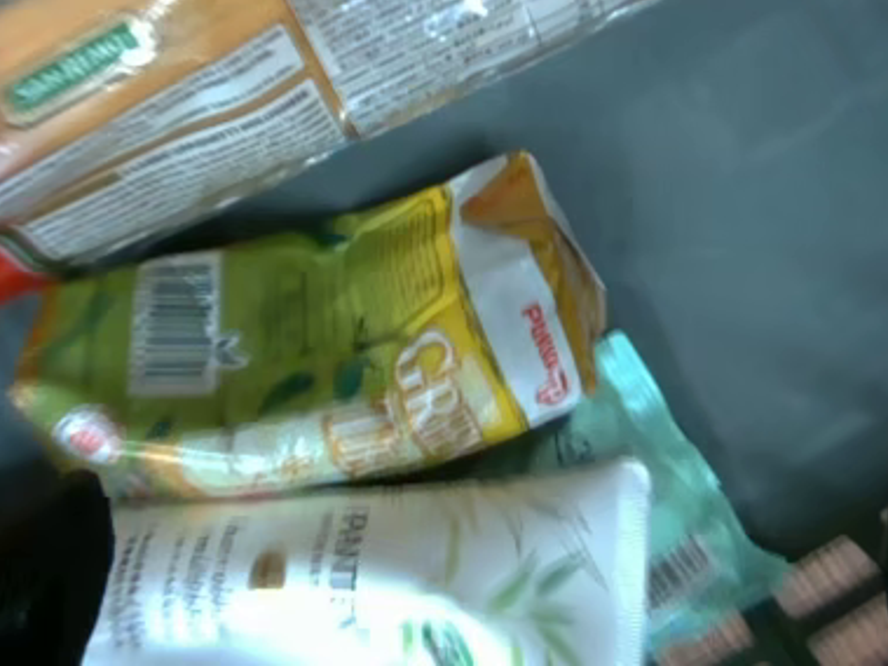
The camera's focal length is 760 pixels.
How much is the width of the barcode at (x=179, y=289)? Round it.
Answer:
Best guess: 2 centimeters.
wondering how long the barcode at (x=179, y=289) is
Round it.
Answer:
Roughly 3 centimeters at its longest.
